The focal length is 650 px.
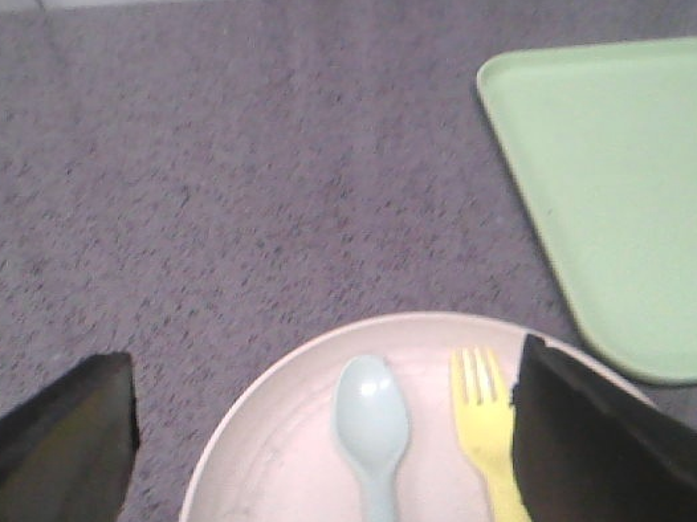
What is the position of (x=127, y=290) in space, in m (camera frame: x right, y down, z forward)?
(-0.117, 0.016, 0.344)

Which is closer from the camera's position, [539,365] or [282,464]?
[539,365]

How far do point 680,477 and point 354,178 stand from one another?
0.334m

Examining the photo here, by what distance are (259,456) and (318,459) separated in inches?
1.00

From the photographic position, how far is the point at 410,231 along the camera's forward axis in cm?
36.9

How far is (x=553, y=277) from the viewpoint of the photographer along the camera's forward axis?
1.135 ft

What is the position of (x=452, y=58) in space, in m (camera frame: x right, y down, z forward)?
(0.076, -0.148, 0.479)

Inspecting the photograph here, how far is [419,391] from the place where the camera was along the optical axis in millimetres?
301

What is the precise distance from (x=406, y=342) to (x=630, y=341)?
0.353 feet

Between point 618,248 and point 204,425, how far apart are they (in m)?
0.231

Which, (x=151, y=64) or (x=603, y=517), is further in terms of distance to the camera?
(x=151, y=64)

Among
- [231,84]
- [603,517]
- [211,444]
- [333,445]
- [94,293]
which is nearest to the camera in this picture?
[603,517]

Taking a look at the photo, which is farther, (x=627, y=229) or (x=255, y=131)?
(x=255, y=131)

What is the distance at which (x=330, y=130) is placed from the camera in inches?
16.88

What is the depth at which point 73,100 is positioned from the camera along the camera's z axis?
17.96 inches

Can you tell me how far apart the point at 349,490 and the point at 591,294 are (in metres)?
0.158

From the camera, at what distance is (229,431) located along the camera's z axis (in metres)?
0.266

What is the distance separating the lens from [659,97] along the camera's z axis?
43.9 centimetres

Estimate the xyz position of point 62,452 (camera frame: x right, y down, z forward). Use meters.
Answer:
(-0.038, 0.025, 0.087)

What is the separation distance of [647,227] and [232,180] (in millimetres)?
238

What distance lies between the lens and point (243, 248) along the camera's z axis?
0.362 meters

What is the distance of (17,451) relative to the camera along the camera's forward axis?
76 millimetres

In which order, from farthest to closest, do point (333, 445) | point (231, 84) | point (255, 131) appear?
1. point (231, 84)
2. point (255, 131)
3. point (333, 445)
